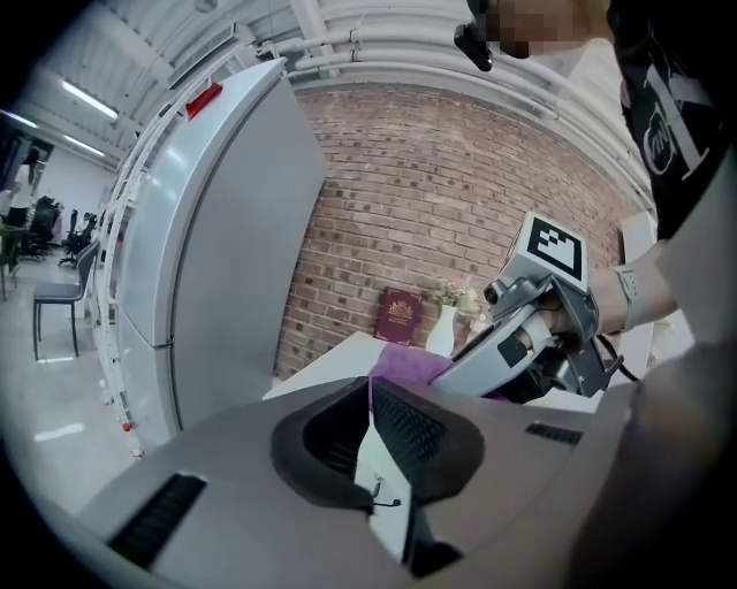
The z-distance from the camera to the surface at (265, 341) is 65.3 cm.
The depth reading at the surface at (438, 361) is 13.6 cm.
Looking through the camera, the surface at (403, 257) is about 76.8 cm away.
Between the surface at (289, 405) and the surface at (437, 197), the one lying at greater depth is the surface at (437, 197).
